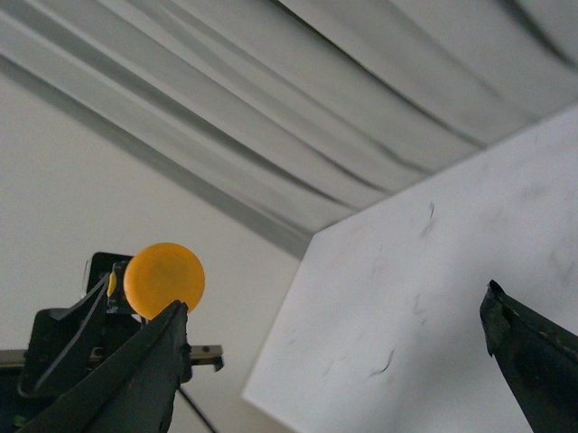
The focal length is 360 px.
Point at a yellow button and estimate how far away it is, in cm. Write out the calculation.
Pixel: (163, 274)
Edge pixels: (123, 287), (203, 272)
Apparent size = sqrt((203 - 123)**2 + (287 - 272)**2) = 81 px
Real size ~ 4.1 cm
Distance from the camera = focal length * real size / apparent size = 360 * 4.1 / 81 = 18.2 cm
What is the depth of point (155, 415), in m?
0.08
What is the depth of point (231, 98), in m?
0.62
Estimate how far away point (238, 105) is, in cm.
62.8
